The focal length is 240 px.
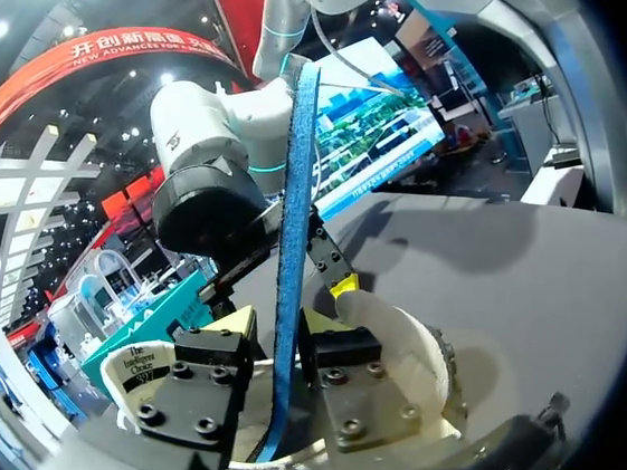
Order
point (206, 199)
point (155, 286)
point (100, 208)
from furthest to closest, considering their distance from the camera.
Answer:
1. point (100, 208)
2. point (155, 286)
3. point (206, 199)

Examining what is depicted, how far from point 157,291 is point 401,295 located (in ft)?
18.945

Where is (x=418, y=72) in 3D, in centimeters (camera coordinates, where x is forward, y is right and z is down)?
(370.3, 230.6, -330.7)

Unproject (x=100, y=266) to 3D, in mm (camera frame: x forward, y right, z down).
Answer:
(3819, -4930, 834)

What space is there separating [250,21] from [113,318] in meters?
6.944

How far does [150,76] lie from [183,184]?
543.4 centimetres

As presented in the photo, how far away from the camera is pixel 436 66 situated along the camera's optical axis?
3369 millimetres

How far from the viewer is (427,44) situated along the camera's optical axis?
3233mm

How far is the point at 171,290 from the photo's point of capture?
620 mm

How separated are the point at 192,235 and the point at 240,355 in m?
0.117

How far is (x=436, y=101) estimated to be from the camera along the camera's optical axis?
3.621 metres

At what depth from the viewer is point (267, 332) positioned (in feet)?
1.289

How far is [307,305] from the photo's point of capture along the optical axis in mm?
408

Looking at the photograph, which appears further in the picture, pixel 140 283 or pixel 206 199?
pixel 140 283

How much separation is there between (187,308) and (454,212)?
1.927ft

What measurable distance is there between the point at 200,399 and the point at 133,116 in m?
6.318

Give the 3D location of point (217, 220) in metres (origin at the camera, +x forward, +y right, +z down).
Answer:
(0.166, -0.071, -0.010)

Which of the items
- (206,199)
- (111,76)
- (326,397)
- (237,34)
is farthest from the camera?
(237,34)

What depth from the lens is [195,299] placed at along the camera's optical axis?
0.532 meters

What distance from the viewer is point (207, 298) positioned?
0.651 feet

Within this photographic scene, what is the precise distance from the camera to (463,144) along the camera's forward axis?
273.0 centimetres

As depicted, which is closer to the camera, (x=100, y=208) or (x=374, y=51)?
(x=374, y=51)

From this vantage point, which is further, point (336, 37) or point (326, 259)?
point (336, 37)
